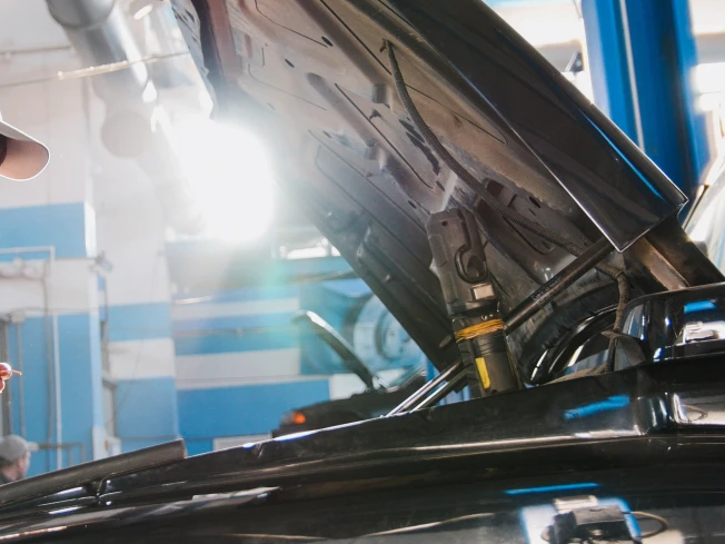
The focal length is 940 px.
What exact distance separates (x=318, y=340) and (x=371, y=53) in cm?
971

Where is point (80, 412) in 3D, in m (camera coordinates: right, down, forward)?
(-2.59, 1.29, 8.44)

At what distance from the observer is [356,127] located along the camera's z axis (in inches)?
75.3

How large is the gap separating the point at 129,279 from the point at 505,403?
10672 mm

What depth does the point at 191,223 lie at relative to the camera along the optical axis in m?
11.2

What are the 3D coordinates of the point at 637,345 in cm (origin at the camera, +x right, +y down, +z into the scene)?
(32, 9, 116)

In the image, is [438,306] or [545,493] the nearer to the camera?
[545,493]

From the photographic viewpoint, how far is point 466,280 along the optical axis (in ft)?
5.04

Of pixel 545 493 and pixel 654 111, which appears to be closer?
pixel 545 493

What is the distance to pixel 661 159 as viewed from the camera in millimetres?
3824

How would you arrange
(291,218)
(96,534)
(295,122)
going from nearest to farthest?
(96,534) < (295,122) < (291,218)

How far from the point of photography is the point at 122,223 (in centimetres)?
1168

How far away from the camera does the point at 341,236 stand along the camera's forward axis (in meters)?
2.58

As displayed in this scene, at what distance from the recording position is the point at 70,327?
8416mm

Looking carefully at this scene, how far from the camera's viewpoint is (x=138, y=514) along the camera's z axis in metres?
1.04

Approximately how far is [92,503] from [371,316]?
31.0ft

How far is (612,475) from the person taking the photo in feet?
3.42

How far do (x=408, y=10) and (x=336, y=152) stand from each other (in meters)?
1.03

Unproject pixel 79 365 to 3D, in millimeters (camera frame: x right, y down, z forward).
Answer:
(-2601, 863, 8440)

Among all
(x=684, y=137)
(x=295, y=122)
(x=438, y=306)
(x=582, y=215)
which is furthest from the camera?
(x=684, y=137)

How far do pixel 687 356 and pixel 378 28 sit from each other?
0.57 m

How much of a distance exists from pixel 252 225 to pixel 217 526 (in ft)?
34.7
